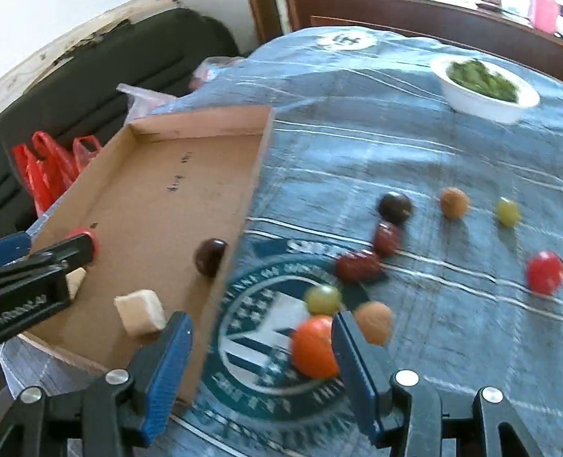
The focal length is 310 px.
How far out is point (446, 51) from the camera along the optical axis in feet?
1.521

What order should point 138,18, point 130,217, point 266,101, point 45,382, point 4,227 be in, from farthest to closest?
point 138,18, point 4,227, point 266,101, point 130,217, point 45,382

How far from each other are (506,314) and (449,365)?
0.058 metres

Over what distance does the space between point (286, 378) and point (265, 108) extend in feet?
0.873

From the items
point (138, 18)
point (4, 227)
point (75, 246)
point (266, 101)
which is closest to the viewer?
point (75, 246)

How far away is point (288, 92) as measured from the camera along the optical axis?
1.265 feet

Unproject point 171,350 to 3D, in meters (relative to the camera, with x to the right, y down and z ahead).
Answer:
(-0.034, 0.038, 0.087)

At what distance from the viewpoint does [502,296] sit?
0.170 meters

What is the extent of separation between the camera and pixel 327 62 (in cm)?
47.4

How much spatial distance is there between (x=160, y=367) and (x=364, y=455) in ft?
0.409

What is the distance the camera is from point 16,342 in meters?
0.189

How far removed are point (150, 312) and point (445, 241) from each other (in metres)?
0.215

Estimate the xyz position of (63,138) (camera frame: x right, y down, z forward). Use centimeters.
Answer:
(-76.3, -33.2, 85.3)

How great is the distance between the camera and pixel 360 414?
7.4 cm

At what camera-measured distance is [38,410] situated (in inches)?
1.93

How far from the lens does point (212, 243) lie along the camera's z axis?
0.210 meters

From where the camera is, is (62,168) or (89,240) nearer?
(89,240)

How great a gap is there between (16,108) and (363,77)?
114.3 cm

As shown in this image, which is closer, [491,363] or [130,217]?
[491,363]

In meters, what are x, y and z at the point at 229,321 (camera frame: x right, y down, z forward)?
(-0.035, 0.062, 0.197)

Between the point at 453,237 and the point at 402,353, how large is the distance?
10.1 centimetres

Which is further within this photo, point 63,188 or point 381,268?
point 63,188

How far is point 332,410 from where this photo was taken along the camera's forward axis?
0.148 m
